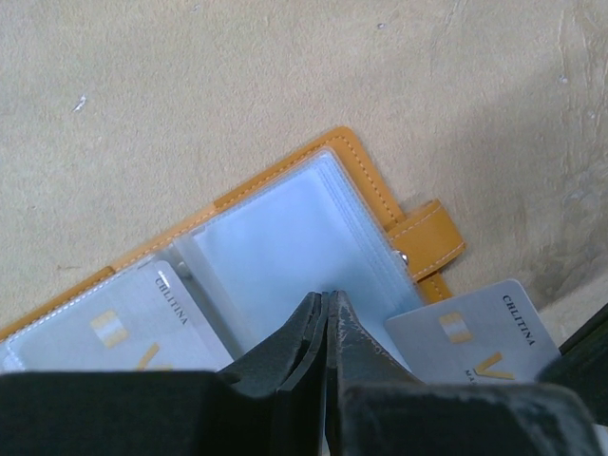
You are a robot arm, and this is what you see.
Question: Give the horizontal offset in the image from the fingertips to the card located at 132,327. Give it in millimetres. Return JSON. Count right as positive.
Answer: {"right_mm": -66}

